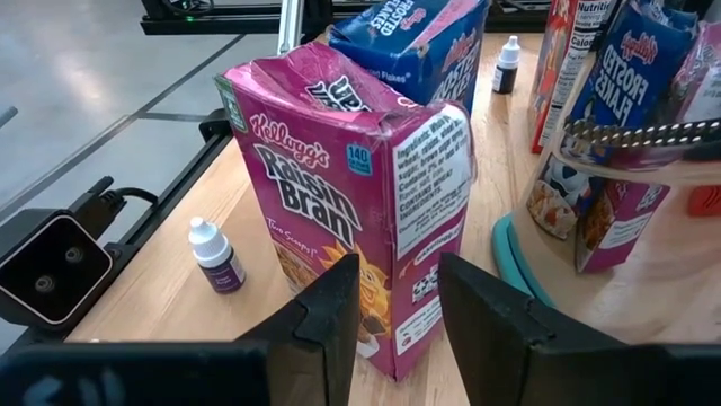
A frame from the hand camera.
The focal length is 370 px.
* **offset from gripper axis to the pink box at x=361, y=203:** left: 0.011 m, then up: 0.021 m
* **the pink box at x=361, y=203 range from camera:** 0.100 m
